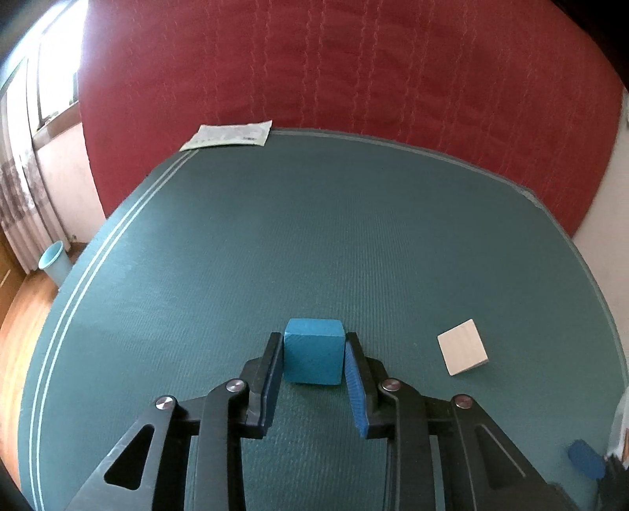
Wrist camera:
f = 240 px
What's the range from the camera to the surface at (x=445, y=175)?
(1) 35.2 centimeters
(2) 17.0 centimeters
(1)
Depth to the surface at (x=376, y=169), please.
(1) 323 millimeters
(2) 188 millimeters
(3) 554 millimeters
(1)
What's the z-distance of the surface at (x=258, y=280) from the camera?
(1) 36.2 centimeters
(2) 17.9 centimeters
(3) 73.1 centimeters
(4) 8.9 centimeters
(2)
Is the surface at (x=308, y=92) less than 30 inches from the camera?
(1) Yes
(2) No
(1)
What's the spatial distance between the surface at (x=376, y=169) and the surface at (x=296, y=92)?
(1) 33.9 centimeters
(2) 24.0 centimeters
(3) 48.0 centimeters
(2)
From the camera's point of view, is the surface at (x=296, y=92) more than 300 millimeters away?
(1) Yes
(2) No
(1)
